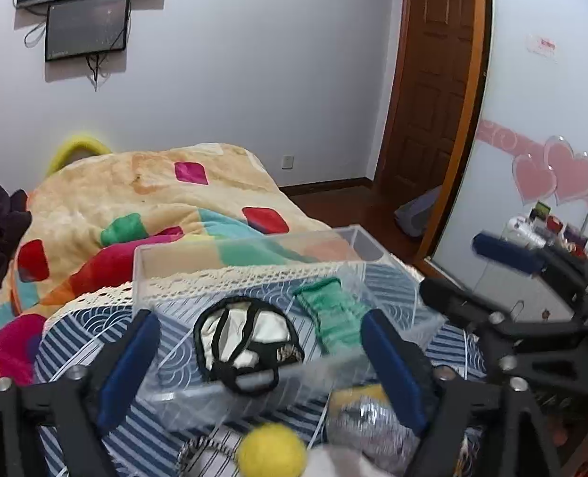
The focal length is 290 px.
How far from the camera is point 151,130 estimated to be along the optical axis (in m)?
1.267

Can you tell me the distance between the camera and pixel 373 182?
2.369m

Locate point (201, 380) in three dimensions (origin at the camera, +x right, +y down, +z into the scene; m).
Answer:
(-0.076, 0.122, 0.217)

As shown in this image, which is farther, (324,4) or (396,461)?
(324,4)

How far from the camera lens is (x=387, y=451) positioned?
14.2 centimetres

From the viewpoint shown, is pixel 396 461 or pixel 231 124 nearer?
pixel 396 461

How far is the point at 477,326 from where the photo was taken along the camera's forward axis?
4.15 inches

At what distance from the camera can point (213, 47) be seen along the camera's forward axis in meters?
1.209

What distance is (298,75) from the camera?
1.578 metres

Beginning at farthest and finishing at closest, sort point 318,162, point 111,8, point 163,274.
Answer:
point 318,162 > point 111,8 > point 163,274

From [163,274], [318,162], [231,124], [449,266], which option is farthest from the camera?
[318,162]

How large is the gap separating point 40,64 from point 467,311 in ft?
5.124

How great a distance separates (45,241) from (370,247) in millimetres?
586

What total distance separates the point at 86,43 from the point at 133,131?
20.98 inches

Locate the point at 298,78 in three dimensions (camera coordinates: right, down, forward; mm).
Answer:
(47, -975, 1589)

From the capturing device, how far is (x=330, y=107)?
185.2cm

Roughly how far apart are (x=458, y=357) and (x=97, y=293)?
421 millimetres

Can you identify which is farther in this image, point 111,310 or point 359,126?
point 359,126

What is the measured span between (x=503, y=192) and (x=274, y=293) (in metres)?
1.183

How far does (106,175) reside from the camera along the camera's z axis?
590 millimetres

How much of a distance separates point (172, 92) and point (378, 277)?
1.379 m

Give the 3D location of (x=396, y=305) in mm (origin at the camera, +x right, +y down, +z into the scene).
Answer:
(109, 70, 286)

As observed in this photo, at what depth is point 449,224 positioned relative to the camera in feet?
4.199
